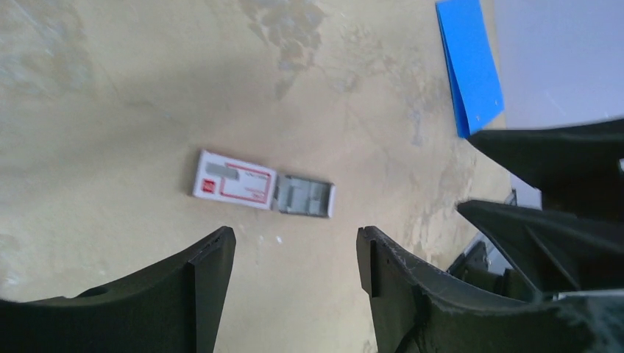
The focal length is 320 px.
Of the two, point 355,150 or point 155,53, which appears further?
point 355,150

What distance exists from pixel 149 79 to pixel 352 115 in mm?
221

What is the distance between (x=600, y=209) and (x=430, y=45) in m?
0.36

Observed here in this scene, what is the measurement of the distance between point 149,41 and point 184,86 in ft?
0.13

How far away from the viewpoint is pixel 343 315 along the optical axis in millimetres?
388

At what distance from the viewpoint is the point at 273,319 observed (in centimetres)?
32.0

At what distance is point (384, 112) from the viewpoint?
420 millimetres

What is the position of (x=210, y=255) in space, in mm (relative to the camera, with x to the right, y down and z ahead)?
(-37, 26, 110)

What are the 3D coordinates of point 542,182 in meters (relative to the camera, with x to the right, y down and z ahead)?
(0.167, 0.002, 0.232)

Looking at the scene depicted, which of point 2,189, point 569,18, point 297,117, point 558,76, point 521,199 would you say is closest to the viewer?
point 2,189

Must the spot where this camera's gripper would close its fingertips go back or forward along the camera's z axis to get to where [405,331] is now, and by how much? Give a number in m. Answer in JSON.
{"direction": "back", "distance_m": 0.064}

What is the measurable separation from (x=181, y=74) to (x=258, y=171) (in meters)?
0.10

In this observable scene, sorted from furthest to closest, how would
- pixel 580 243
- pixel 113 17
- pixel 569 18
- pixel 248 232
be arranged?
pixel 569 18 → pixel 248 232 → pixel 113 17 → pixel 580 243

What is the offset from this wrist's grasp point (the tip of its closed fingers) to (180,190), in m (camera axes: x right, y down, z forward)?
(-0.102, -0.016, 0.106)

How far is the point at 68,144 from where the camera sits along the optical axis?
8.10 inches

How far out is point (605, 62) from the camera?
0.54 metres

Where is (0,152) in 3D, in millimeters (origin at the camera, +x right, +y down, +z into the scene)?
(-188, -16, 186)

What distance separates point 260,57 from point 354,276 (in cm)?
27.5

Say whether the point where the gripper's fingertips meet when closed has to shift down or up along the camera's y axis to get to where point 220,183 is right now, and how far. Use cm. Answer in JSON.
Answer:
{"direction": "up", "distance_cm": 2.2}

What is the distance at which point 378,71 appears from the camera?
408 millimetres

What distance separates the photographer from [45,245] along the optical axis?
0.20 m

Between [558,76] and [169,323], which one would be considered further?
[558,76]

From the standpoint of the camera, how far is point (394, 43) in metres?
0.43

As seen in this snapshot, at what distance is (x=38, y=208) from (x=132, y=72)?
0.11 m

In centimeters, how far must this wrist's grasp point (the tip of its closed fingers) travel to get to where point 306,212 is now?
18.5

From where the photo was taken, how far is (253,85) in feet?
0.96

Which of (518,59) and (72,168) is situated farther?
(518,59)
